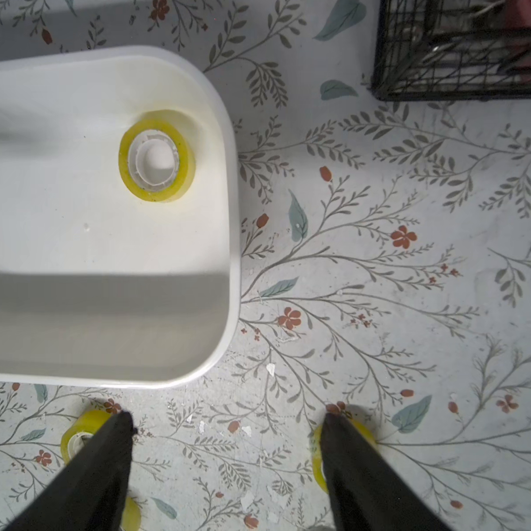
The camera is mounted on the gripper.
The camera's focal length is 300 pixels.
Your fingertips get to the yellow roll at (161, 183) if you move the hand 4.9 centimetres left, 4.2 centimetres up and 13.7 centimetres forward.
